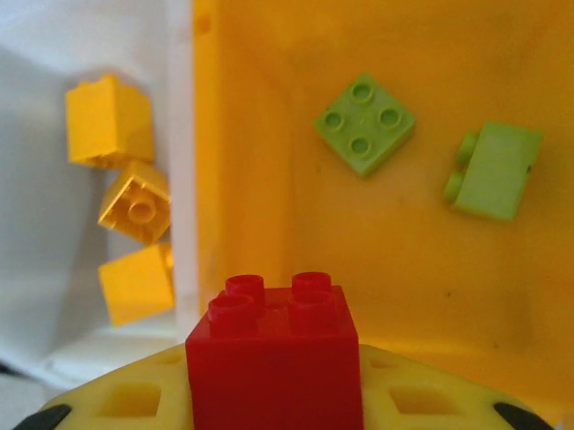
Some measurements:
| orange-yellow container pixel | [433, 277] |
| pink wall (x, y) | Not in frame |
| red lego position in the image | [276, 359] |
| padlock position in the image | Not in the image |
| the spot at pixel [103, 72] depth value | 197 mm |
